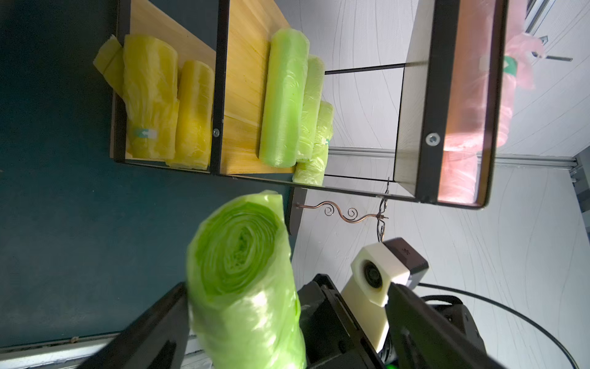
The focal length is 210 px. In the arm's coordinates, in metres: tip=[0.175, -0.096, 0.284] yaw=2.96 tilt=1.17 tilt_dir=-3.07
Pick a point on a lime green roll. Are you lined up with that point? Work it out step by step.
Lime green roll: at (316, 69)
Where the gripper would land if lowered straight down: (37, 206)
Offset right in the picture ~ 0.212 m
Offset up in the picture ~ 0.137 m
Picture right, in the arm's axes = (cos(yaw), sin(yaw)) = (cos(2.96), sin(2.96)) = (-0.984, 0.181)
Picture up, in the arm's axes = (-sin(yaw), cos(yaw)) = (-0.181, -0.984)
Move = offset right * picture right + offset up * picture up = 0.212 * (-0.984, 0.181) + 0.137 * (-0.181, -0.984) = (-0.233, -0.096) m
New position = tip + move = (0.175, -0.096) + (-0.233, -0.096) = (-0.058, -0.192) m
Distance to move = sqrt((-0.233)**2 + (-0.096)**2) = 0.252 m
Lined up (within 0.02 m)? 0.252 >= 0.02, so no
